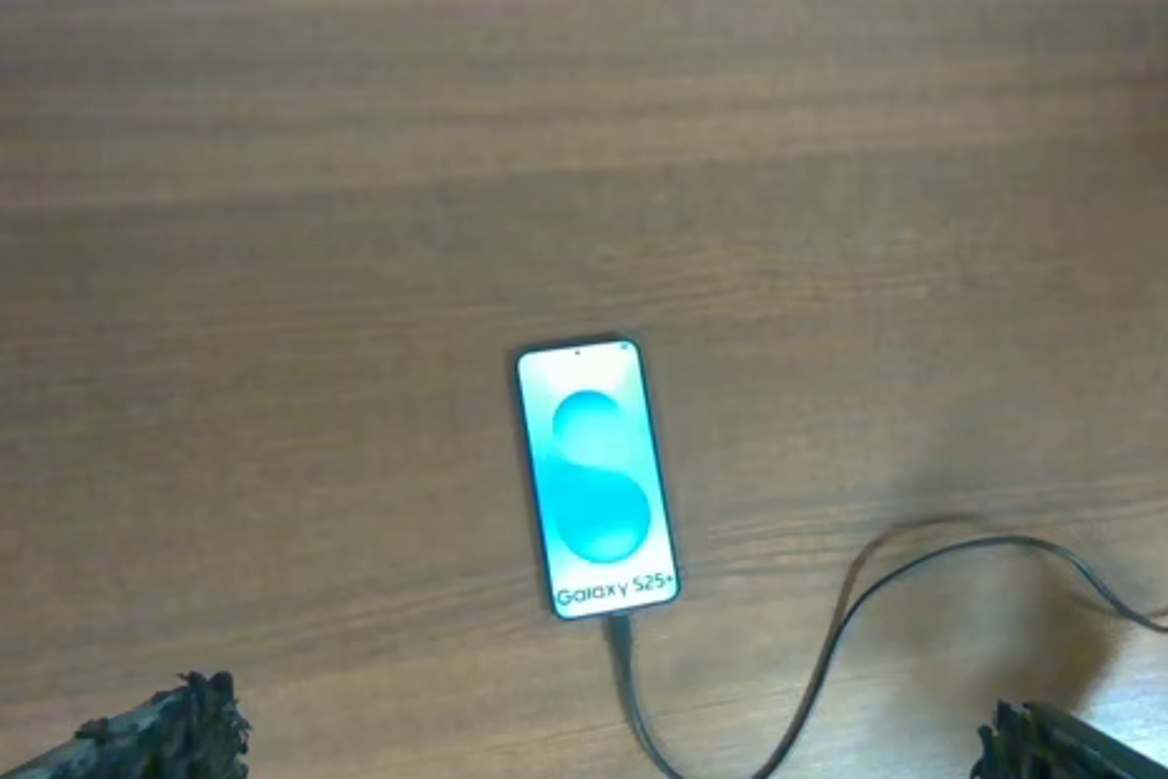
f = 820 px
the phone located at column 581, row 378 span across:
8 cm
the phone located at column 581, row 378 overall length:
16 cm
